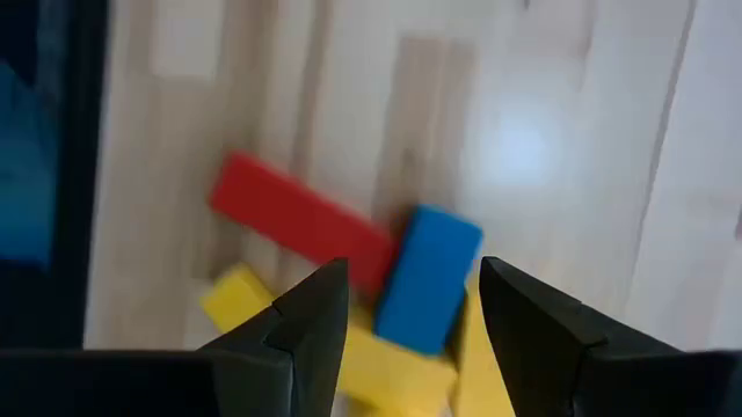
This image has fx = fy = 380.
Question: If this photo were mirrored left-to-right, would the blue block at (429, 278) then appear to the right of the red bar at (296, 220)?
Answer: no

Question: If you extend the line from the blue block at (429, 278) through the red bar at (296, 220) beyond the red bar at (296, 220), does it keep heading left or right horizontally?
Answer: left

